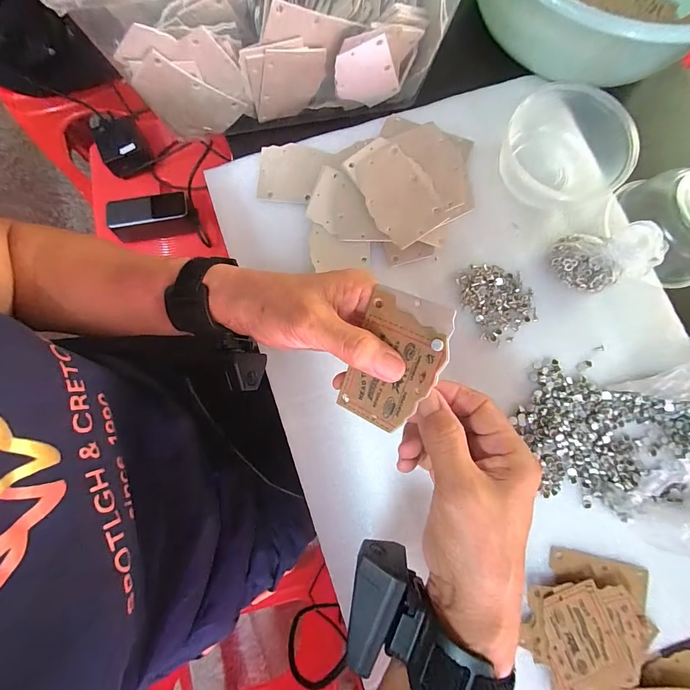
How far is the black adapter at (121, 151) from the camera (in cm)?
62.4
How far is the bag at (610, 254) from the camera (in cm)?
30.7
